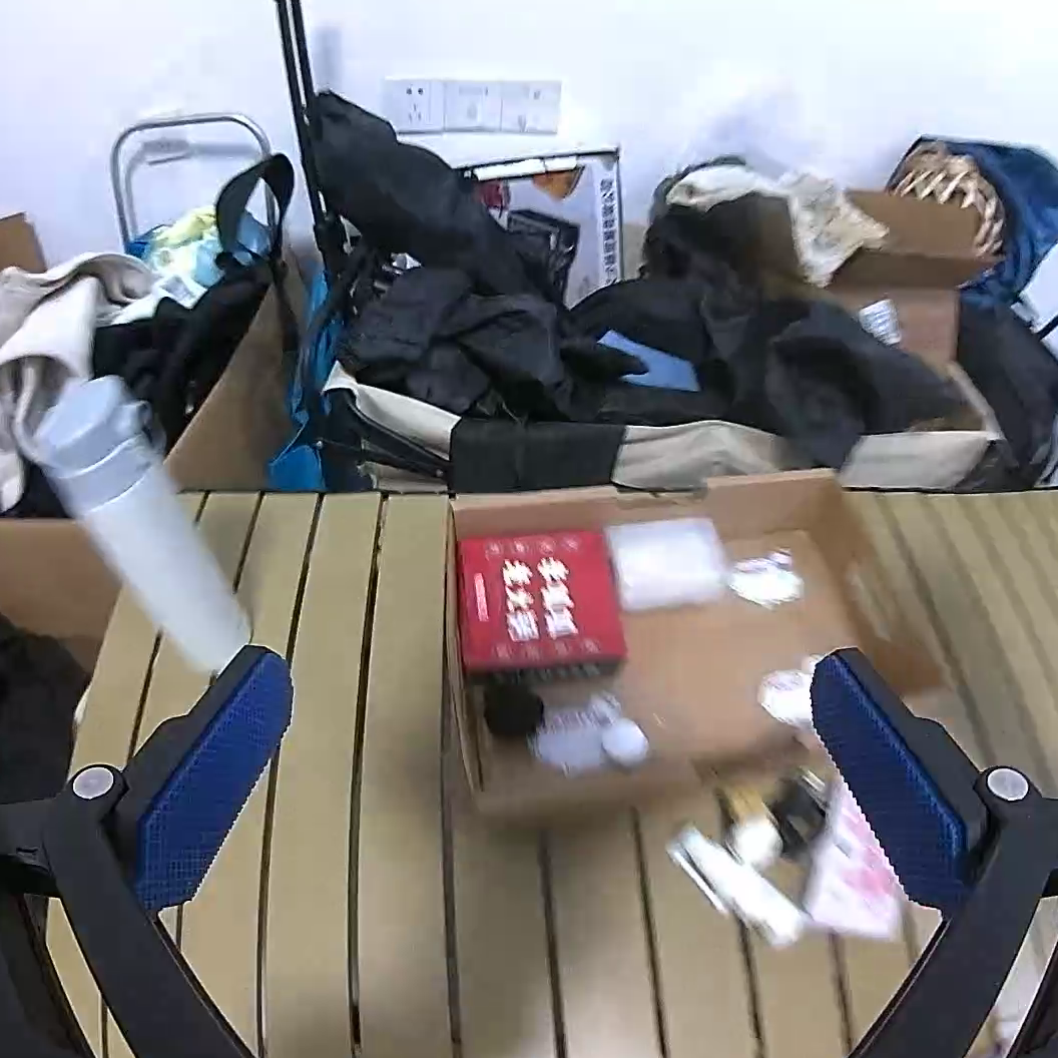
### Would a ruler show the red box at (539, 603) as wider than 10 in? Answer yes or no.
No

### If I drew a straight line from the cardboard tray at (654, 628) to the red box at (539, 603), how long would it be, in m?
0.090 m

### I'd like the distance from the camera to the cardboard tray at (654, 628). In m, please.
0.429 m

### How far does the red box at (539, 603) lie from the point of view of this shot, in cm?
40.4 cm

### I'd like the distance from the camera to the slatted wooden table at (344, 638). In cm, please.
41.1 cm

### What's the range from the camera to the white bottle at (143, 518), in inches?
10.9 in

